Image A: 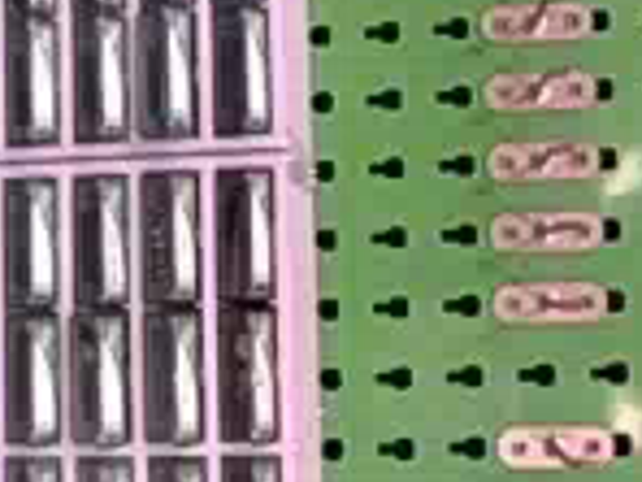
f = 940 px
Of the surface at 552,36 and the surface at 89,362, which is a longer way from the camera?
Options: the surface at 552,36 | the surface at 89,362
the surface at 552,36

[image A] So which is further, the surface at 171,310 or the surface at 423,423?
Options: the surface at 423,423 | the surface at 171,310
the surface at 423,423

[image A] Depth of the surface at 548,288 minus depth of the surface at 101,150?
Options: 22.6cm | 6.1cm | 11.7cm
11.7cm

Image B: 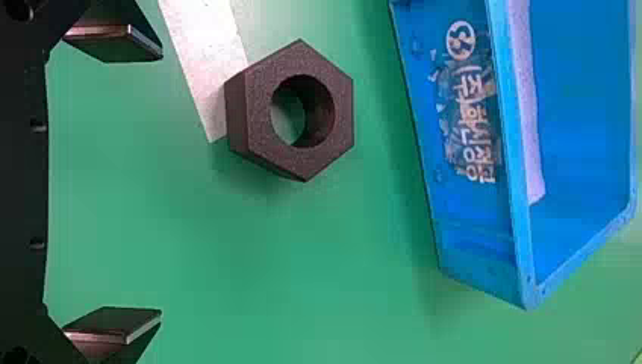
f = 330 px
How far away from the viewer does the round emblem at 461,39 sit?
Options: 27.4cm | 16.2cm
27.4cm

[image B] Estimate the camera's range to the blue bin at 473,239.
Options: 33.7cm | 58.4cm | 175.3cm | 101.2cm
33.7cm

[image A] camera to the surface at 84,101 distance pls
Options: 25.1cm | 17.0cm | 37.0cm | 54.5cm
54.5cm

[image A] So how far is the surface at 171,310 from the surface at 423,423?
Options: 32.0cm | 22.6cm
22.6cm

